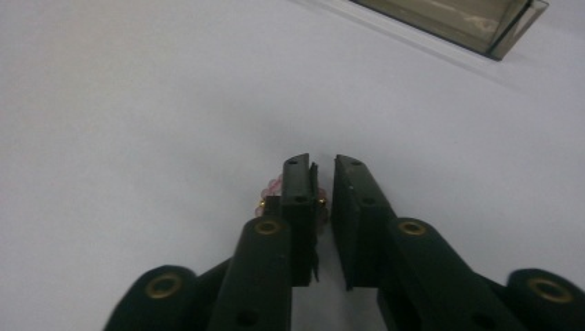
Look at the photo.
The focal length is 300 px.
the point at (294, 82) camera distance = 14.0 centimetres
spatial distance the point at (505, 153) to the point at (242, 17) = 14.1 centimetres
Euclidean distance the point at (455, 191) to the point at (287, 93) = 8.2 centimetres
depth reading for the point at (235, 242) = 10.8 centimetres
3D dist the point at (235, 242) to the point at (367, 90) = 8.9 centimetres
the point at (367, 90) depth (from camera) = 13.8 centimetres
